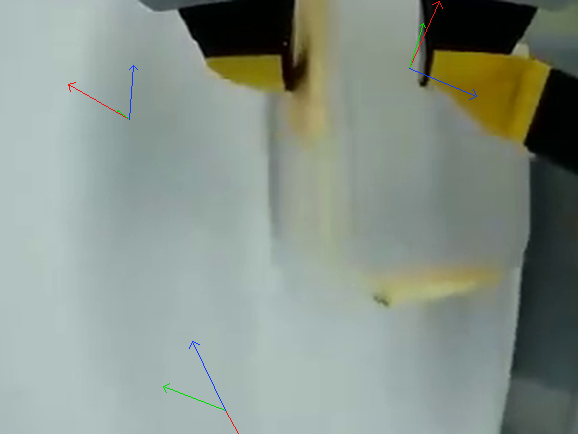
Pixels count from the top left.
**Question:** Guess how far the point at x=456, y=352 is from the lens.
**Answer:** 219 mm.

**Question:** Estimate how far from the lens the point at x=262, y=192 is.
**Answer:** 182 mm.

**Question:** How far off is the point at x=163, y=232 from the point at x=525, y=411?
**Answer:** 342 mm.

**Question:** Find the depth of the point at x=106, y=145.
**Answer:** 160 mm.

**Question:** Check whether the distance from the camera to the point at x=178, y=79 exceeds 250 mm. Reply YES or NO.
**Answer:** NO.

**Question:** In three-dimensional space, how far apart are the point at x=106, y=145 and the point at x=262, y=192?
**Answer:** 85 mm.

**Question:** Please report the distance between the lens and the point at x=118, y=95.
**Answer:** 161 mm.

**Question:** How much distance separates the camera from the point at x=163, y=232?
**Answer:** 169 mm.

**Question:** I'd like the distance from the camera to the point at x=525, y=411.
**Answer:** 247 mm.

